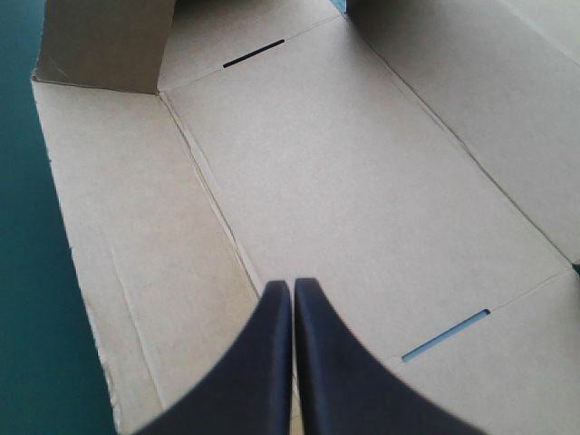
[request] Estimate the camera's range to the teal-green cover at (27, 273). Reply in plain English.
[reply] Close to 298 mm.
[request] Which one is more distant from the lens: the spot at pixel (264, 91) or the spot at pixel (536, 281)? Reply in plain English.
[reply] The spot at pixel (264, 91), I'd say.
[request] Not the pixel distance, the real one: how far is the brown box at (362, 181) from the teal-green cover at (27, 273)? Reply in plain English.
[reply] About 236 mm, straight-line.
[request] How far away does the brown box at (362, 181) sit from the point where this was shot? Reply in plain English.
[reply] I'd say 327 mm.
